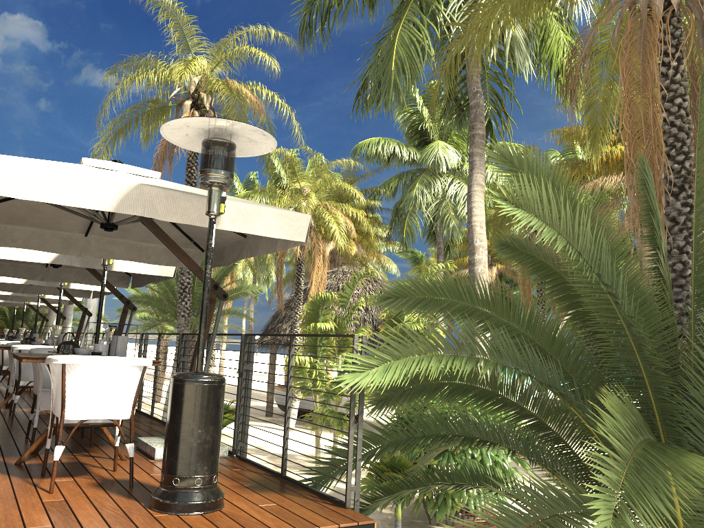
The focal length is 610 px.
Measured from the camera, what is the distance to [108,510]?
3.21m

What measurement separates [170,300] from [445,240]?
1586 centimetres

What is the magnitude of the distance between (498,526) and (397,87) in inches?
380

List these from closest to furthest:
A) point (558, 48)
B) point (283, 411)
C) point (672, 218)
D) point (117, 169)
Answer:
point (117, 169) → point (672, 218) → point (558, 48) → point (283, 411)

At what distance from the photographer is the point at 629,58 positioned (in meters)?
6.36

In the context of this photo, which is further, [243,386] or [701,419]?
[243,386]

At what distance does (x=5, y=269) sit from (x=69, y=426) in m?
5.39

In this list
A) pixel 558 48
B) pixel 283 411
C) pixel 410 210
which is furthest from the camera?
pixel 410 210

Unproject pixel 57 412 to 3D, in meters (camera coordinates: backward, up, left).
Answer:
(-3.68, -0.96, 1.78)

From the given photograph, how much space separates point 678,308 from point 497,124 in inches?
348

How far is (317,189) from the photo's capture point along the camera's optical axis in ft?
71.5

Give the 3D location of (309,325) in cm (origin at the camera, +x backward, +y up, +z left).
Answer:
(-1327, -159, 92)

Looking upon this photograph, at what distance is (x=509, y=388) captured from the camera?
5.07 metres

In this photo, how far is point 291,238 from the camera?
14.5 ft

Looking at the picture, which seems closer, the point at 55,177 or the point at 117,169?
the point at 55,177

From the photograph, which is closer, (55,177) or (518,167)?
(55,177)

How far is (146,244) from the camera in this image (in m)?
6.21

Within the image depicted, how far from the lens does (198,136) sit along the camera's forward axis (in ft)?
12.4

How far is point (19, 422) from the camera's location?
6266 millimetres

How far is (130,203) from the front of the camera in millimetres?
3842

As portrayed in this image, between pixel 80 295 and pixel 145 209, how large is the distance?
918 cm

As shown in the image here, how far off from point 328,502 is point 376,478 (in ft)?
19.0

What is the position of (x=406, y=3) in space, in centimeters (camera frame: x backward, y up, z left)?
(-1269, 519, -114)
